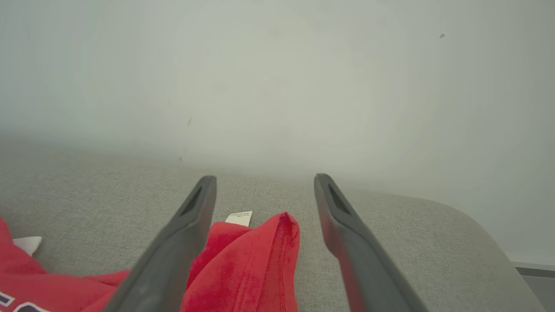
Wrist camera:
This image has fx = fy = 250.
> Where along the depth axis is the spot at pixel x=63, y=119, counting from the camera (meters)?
0.472 m
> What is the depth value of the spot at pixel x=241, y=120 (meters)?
0.447 m
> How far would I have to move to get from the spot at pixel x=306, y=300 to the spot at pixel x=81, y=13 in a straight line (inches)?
19.9 in
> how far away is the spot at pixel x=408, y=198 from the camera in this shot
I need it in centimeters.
35.5 cm
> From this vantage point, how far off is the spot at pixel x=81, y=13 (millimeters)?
374 mm
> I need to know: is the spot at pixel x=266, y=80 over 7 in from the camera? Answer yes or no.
yes
